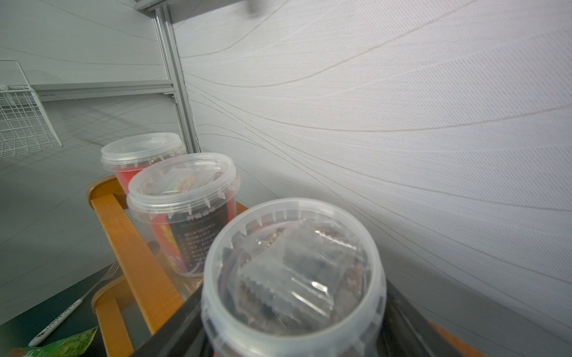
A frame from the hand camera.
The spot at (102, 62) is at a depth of 18.4 inches.
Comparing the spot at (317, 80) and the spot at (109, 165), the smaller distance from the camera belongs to the spot at (109, 165).
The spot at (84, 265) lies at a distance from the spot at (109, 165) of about 21.1 inches.
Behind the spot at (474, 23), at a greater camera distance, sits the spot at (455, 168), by 2.1 inches.
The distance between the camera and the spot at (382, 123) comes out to 12.2 inches.
